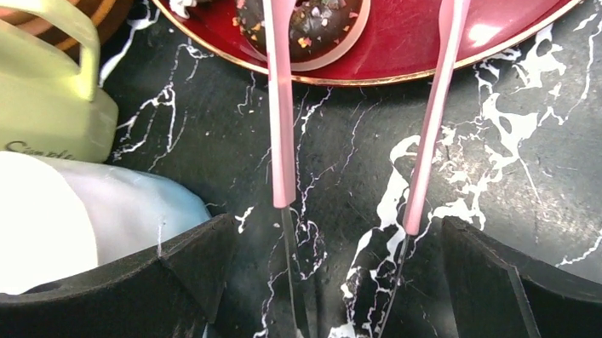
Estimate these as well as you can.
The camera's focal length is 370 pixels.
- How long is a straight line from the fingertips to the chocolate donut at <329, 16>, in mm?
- 96 millimetres
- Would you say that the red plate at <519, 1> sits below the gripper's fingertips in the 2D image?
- no
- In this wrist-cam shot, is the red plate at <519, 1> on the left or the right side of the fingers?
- right
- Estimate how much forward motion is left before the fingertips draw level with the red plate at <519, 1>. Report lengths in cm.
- 10.4 centimetres
